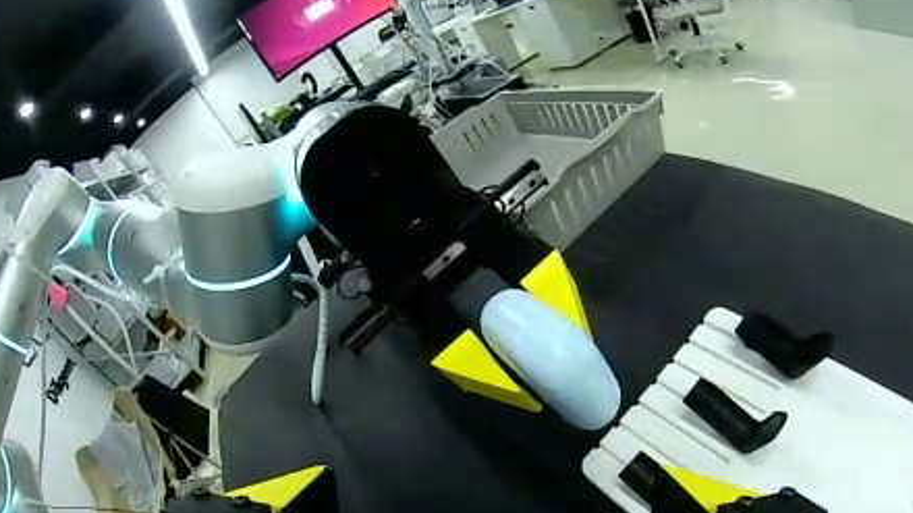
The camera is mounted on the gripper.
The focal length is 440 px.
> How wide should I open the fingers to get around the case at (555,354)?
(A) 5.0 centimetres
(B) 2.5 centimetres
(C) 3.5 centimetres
(B) 2.5 centimetres
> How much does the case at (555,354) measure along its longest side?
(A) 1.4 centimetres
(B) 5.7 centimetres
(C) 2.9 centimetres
(B) 5.7 centimetres
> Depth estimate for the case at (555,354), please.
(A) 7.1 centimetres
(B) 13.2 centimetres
(B) 13.2 centimetres
